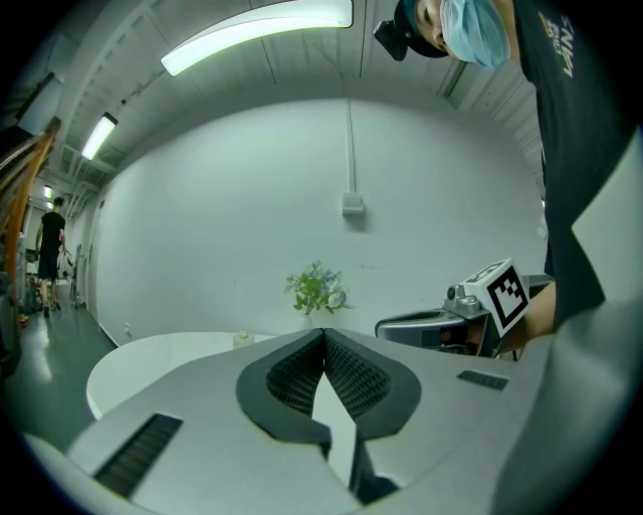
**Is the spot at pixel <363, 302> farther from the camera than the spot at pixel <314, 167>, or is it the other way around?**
the spot at pixel <314, 167>

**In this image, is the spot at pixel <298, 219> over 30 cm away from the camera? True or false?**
true

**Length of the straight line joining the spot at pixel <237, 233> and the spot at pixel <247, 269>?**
19.8 cm

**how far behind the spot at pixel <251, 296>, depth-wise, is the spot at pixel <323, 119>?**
11.5 cm

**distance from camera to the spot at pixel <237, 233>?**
72.6 cm

